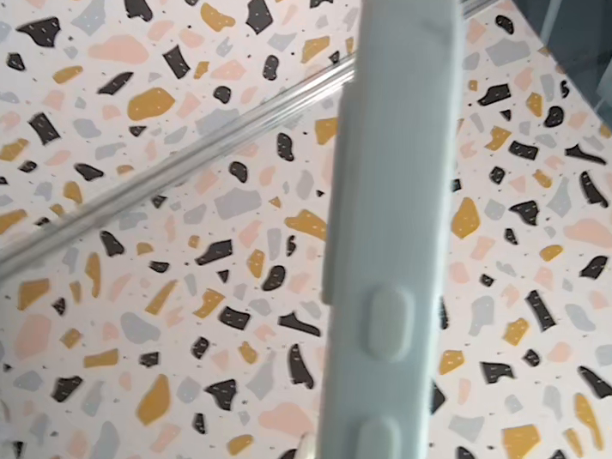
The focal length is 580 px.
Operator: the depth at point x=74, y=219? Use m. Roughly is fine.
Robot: 0.87 m
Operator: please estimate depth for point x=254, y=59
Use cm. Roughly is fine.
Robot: 82 cm
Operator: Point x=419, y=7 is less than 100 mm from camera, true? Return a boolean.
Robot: True
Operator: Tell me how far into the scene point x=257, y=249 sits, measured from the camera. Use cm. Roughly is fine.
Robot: 85 cm
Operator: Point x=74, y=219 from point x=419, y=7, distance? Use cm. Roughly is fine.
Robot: 88 cm
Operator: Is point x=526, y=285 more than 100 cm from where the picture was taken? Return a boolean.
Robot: False
